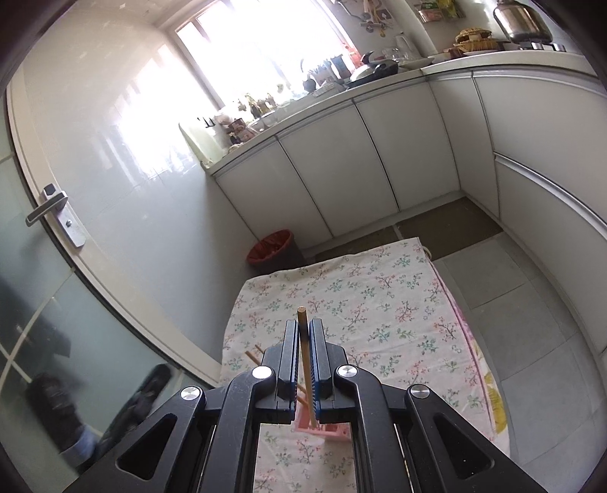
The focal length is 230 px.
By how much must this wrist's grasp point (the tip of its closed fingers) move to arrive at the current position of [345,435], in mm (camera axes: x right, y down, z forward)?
(58, 209, 144)

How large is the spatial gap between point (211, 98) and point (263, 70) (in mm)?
429

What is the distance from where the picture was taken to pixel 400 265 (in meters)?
0.566

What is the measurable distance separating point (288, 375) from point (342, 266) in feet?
2.011

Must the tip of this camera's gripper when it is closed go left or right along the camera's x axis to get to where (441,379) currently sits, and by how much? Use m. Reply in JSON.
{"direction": "right", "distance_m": 0.233}

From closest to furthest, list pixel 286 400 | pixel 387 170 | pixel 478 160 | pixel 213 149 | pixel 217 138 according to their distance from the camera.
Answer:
pixel 286 400
pixel 478 160
pixel 387 170
pixel 213 149
pixel 217 138

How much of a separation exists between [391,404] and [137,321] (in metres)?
0.533

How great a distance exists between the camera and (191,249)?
0.802m

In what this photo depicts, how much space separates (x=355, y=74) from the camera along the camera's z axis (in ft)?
2.936

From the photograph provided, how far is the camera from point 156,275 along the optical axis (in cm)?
61.7

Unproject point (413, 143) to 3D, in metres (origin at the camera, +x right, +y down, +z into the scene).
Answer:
(0.517, -0.589, 0.911)

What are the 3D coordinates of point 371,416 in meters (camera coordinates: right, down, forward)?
(0.019, 0.043, 0.055)

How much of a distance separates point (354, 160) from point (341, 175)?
9.8cm

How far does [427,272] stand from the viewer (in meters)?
0.505

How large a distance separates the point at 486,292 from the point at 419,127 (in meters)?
0.785

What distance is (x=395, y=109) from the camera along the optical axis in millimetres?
822

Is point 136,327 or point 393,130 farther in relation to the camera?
point 393,130

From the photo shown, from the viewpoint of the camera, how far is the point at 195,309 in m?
0.723

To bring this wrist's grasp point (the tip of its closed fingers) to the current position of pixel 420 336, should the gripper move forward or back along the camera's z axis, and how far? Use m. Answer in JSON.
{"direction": "forward", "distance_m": 0.276}

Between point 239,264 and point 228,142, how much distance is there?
85.5 centimetres

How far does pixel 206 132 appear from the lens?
1.109 metres

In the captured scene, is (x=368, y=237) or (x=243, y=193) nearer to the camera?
(x=243, y=193)

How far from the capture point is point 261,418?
0.216ft

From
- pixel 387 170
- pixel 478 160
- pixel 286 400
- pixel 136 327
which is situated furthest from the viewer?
pixel 387 170

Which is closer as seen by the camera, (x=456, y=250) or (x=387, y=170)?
(x=456, y=250)

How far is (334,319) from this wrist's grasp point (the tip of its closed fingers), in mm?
442

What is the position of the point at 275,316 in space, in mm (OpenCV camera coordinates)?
(-85, 143, 664)
